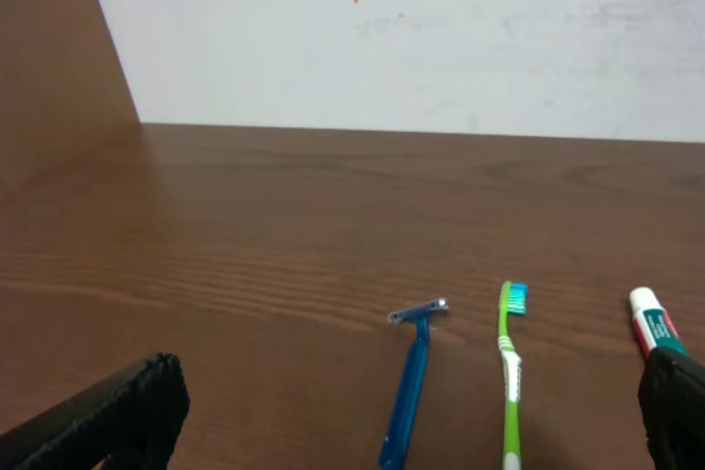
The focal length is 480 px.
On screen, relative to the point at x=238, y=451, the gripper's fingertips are higher.
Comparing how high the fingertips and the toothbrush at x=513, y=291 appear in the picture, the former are lower.
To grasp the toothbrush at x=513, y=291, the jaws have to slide right.
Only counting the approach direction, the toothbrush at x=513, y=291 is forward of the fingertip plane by 0.214 m.
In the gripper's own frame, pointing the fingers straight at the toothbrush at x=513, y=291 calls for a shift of 0.082 m right and 0.138 m down.
